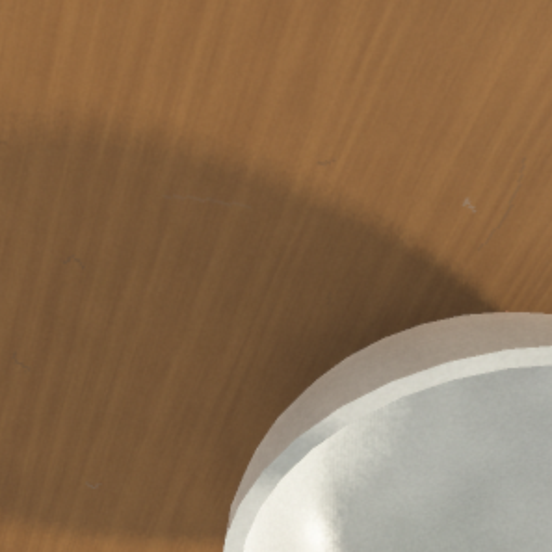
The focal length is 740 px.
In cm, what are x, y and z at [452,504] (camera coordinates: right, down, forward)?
(3.3, 4.3, 14.6)

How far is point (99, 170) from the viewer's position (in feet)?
0.352

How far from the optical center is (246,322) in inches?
4.90

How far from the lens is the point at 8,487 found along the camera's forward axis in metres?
0.140

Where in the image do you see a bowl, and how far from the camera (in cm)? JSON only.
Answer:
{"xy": [471, 515], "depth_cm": 14.8}

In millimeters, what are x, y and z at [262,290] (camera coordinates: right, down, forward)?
(-2, 2, 121)

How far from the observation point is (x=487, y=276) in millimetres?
124

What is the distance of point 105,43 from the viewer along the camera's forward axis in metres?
0.098

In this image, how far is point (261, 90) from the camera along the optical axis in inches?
4.07

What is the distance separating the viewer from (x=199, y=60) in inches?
3.95

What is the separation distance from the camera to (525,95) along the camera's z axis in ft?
0.355
